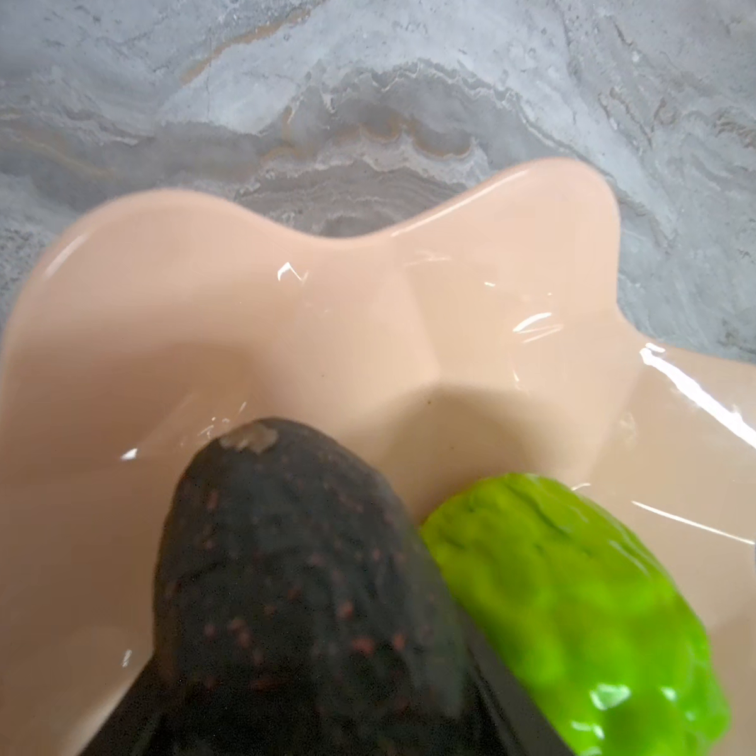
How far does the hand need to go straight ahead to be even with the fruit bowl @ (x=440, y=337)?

Approximately 0.049 m.

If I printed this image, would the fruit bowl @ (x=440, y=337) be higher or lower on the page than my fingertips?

The fruit bowl @ (x=440, y=337) is higher in the image.

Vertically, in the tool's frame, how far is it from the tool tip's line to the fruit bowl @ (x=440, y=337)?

A correction of 0.047 m up.

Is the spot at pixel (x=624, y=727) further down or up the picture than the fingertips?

In the picture, the spot at pixel (x=624, y=727) appears further down.

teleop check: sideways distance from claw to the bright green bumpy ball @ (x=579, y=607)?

That's 0.052 m right.

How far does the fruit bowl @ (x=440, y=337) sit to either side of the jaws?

Probably 0.034 m right.

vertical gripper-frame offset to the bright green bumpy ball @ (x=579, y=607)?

0.013 m up.

